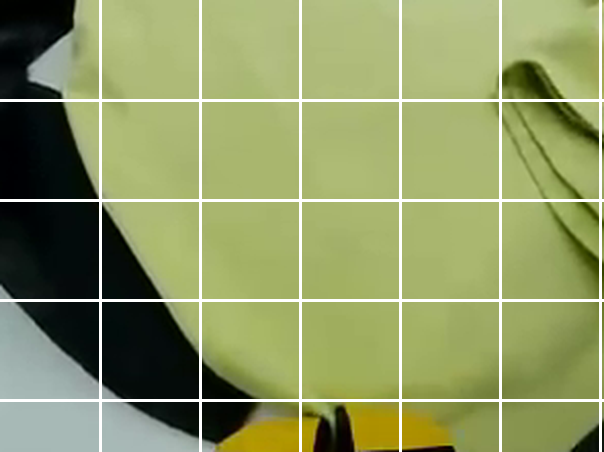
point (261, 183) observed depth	14.5 cm
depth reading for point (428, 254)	13.9 cm
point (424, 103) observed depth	16.3 cm
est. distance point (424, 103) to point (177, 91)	9.7 cm
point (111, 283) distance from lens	12.6 cm
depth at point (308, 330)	12.8 cm
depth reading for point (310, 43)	17.1 cm
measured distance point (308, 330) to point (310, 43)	11.6 cm
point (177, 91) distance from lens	15.7 cm
